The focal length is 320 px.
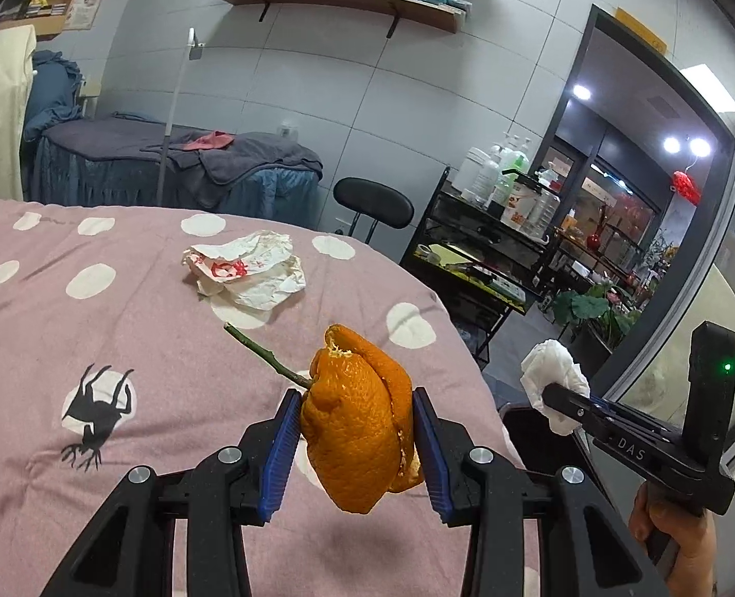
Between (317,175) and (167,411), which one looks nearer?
(167,411)

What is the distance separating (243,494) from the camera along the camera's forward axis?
6.3cm

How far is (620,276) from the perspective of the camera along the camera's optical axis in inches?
127.16

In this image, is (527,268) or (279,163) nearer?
(527,268)

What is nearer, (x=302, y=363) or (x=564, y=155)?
(x=302, y=363)

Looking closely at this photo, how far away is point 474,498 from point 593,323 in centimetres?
224.9

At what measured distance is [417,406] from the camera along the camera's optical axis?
0.352 ft

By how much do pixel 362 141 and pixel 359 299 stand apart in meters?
1.064

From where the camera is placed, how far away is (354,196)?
1.124 metres

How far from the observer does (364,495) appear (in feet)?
0.329

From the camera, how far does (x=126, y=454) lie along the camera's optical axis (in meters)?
0.138

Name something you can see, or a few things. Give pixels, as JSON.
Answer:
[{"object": "pink dotted bedspread", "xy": [48, 332]}, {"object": "thin green stem", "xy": [264, 355]}]

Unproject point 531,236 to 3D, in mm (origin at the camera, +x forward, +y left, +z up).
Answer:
(746, -432, 167)

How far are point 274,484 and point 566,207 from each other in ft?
15.128

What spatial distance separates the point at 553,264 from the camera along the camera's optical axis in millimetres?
3699

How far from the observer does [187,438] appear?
6.90 inches

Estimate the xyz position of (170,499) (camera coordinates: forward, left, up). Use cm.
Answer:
(5.6, 4.9, -5.0)

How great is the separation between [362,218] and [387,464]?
118.8 cm
